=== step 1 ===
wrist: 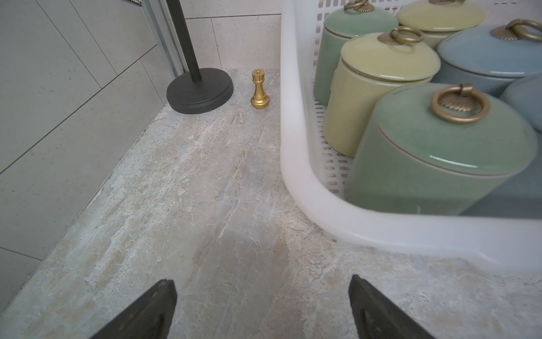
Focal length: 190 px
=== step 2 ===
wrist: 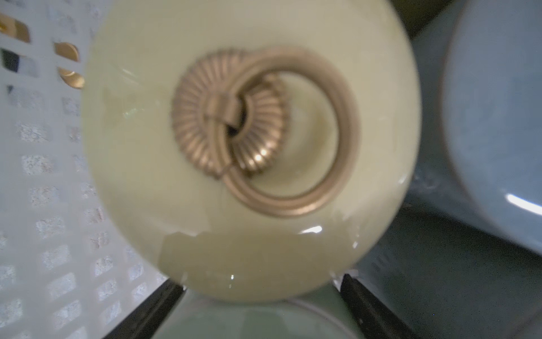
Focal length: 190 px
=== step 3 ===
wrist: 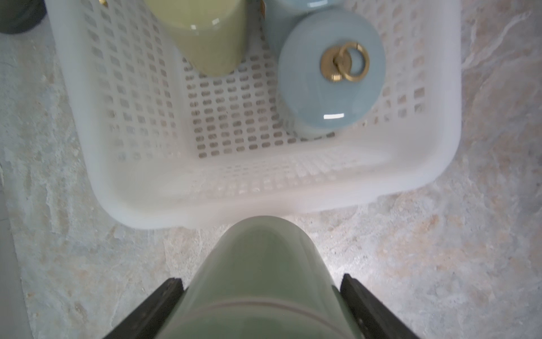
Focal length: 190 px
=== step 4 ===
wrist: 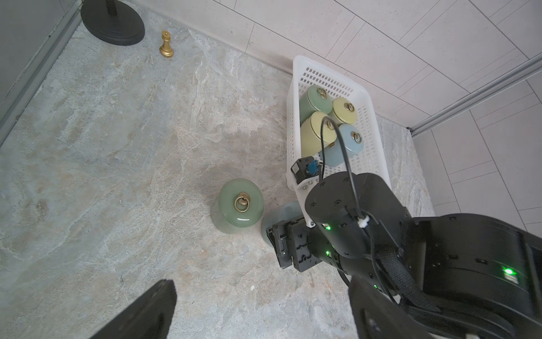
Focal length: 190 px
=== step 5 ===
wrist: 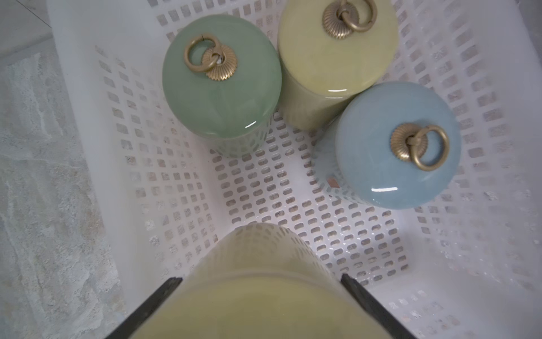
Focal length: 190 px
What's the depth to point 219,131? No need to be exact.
12 cm

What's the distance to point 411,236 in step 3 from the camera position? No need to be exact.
25 cm

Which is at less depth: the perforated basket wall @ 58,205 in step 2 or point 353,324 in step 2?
point 353,324 in step 2

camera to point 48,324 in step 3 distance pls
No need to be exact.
26 cm

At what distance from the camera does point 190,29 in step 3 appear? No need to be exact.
14 cm

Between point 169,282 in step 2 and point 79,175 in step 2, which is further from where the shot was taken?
point 79,175 in step 2

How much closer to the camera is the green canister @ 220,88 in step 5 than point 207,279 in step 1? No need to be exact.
4 cm

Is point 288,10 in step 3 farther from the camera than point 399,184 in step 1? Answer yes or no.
yes

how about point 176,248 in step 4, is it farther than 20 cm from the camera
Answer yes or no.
yes

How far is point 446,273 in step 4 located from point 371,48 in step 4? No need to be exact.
63 cm

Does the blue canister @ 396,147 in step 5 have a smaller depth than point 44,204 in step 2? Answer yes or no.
yes

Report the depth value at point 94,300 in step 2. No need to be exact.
15 cm

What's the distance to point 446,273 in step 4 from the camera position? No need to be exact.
14 cm

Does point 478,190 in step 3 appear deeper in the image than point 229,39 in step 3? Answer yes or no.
yes

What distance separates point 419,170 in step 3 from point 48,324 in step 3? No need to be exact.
47 cm

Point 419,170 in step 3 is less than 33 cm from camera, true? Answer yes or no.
yes

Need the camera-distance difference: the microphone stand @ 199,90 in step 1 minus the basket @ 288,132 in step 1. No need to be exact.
21 cm

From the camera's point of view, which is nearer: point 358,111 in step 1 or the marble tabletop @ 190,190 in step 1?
point 358,111 in step 1

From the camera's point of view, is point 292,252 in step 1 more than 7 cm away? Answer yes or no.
yes

